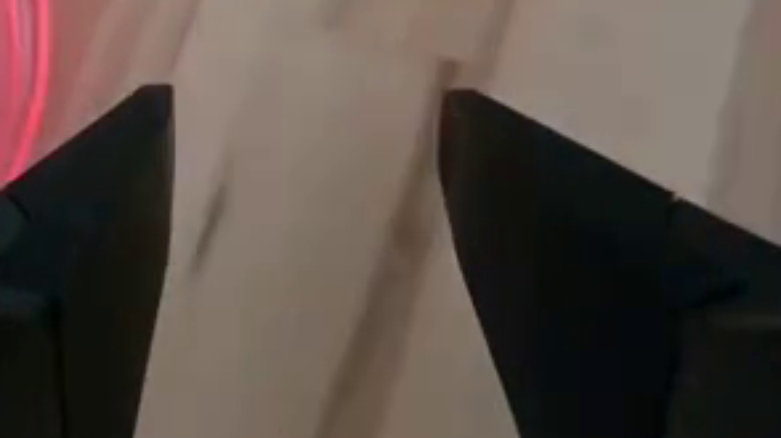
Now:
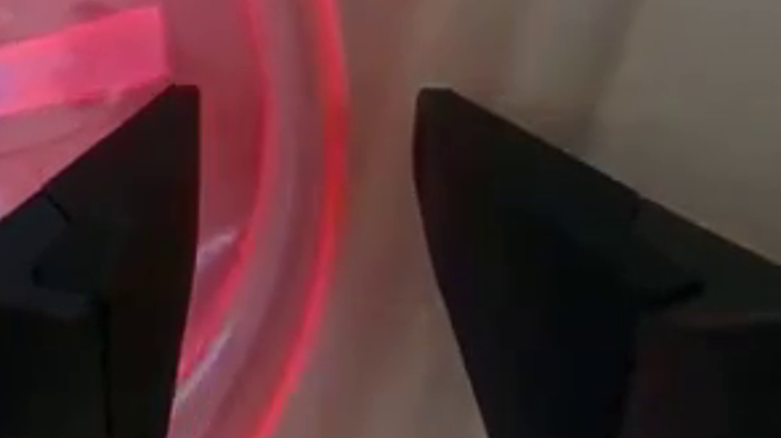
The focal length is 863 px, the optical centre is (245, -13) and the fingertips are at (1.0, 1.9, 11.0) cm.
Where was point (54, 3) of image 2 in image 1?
out of view
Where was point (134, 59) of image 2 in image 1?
out of view
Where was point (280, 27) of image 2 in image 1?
[26, 42]
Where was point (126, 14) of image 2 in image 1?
out of view
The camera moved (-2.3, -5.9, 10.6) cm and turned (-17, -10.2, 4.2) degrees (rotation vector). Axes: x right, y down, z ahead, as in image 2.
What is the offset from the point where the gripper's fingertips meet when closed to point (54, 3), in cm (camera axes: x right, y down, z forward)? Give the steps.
Match in image 1: out of view, so can't triangulate
Estimated depth ≈ 14.6 cm
Right of the camera = (x - centre x) * depth / focal length = (54 - 245) * 14.6 / 863 = -3.2 cm
Down from the camera = (y - centre y) * depth / focal length = (3 - (-13)) * 14.6 / 863 = 0.3 cm
From the fingertips = (right, down, depth) - fingertips = (-3.2, 0.3, 14.6) - (1.0, 1.9, 11.0) = (-4.2, -1.6, 3.6) cm
If I closed now, would that point be between the fingertips? no
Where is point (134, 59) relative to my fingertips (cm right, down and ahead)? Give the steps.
Match in image 1: out of view, so can't triangulate
Estimated depth ≈ 13.6 cm
Right of the camera = (x - centre x) * depth / focal length = (134 - 245) * 13.6 / 863 = -1.7 cm
Down from the camera = (y - centre y) * depth / focal length = (59 - (-13)) * 13.6 / 863 = 1.1 cm
From the fingertips = (right, down, depth) - fingertips = (-1.7, 1.1, 13.6) - (1.0, 1.9, 11.0) = (-2.7, -0.8, 2.6) cm
If I closed now, would that point be between the fingertips? no
